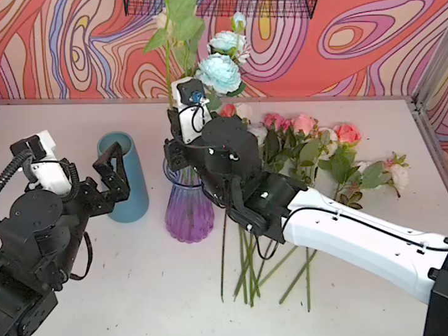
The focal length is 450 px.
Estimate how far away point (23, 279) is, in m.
0.539
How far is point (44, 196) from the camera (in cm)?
51.1
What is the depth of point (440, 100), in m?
1.222
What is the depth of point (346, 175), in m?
1.047
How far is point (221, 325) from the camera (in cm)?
86.5
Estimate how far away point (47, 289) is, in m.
0.517
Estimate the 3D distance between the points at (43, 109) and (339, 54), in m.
0.810
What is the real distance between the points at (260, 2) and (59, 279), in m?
0.784
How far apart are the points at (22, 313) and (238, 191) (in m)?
0.291
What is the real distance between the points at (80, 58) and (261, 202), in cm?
75.7
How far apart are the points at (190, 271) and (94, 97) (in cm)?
58.0
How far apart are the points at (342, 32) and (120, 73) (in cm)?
57.6
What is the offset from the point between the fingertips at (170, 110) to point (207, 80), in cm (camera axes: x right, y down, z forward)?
6.2, -5.0, -1.3
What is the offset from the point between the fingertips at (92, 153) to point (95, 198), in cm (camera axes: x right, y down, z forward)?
2.3, 5.9, -8.7
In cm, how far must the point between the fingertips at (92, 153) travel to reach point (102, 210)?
10.9
